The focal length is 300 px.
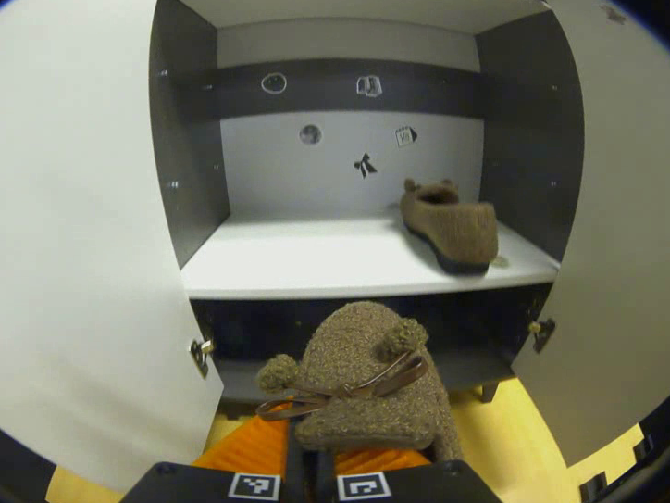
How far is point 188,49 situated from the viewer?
276mm

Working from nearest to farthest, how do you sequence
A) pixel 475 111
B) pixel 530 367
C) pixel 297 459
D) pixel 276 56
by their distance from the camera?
pixel 297 459 → pixel 530 367 → pixel 276 56 → pixel 475 111

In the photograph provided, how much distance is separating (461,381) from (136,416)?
0.416 metres

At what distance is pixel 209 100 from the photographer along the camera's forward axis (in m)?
0.388

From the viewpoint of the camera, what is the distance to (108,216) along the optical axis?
0.553 feet

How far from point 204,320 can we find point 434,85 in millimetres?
576

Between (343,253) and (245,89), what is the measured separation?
366mm

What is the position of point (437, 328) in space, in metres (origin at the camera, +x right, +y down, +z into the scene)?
(0.185, 0.154, 0.492)

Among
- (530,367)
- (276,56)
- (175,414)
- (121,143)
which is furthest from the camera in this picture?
(276,56)

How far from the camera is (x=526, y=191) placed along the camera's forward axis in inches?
15.14

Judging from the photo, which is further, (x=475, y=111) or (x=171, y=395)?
(x=475, y=111)

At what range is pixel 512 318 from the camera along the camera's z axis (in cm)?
40.2

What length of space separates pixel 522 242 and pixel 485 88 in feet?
1.090

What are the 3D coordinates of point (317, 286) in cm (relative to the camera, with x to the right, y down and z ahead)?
(-1.7, 4.0, 29.5)

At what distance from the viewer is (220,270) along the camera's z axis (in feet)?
1.063

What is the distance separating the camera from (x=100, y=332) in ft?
0.495

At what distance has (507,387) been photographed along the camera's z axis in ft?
1.528

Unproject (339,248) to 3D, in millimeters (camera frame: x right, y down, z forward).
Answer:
(6, -4, 380)

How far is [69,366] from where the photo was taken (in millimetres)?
112

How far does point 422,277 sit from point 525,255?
0.581 ft

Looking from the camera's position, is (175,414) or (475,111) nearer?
(175,414)

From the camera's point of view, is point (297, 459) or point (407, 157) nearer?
point (297, 459)

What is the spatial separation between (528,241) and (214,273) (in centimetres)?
45.0
